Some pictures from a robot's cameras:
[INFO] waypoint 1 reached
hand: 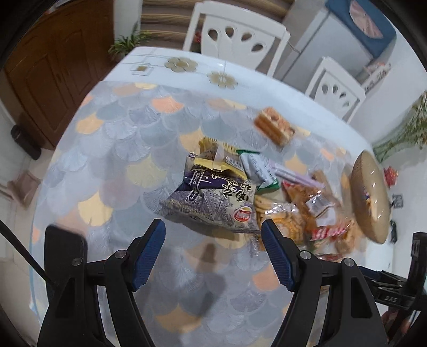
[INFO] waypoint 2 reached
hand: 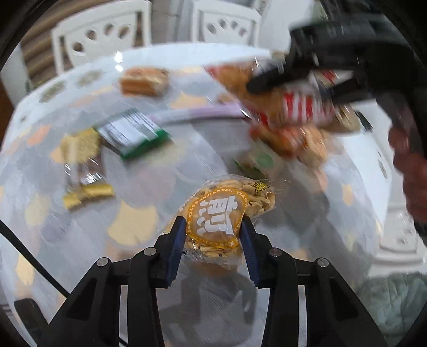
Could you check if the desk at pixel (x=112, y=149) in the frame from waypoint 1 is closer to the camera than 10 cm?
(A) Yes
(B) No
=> B
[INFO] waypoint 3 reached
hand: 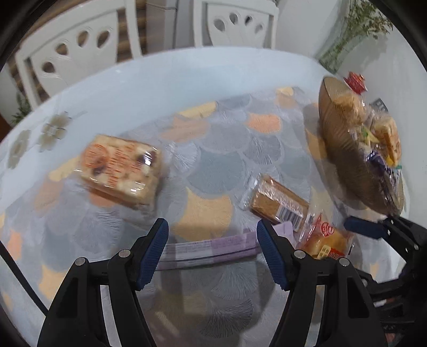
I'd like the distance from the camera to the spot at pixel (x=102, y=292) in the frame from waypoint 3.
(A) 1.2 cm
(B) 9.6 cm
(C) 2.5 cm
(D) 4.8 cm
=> B
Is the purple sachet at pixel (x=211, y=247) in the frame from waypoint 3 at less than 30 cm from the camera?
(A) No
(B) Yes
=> B
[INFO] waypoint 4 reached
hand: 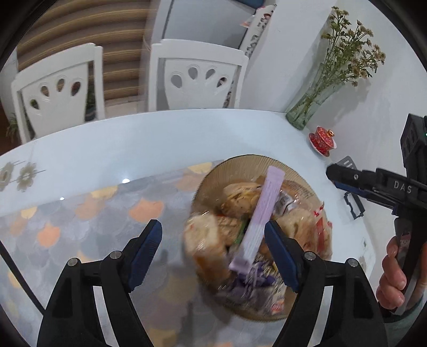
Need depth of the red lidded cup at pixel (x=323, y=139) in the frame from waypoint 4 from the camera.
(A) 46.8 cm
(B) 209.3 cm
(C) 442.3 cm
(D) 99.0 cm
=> A
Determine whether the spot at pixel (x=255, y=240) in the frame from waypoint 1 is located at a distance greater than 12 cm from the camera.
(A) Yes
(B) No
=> A
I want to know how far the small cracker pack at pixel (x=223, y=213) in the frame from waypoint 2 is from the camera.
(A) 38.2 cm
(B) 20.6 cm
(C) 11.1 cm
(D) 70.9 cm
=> C
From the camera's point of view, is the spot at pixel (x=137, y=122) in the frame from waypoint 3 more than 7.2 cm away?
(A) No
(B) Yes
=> B
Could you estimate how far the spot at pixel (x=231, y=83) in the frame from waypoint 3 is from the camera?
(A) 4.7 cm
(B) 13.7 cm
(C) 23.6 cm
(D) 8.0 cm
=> C
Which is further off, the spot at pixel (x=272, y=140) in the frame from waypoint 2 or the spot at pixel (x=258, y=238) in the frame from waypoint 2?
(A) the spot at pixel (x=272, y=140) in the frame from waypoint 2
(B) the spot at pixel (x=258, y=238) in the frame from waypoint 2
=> A
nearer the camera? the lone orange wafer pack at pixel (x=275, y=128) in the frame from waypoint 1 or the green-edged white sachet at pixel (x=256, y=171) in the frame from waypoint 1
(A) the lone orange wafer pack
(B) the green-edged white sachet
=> B
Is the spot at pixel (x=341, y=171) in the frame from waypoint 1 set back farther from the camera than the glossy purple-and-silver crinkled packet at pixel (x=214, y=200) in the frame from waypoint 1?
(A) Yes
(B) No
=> A
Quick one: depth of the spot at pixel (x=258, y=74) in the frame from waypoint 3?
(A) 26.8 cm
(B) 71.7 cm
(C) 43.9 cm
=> A
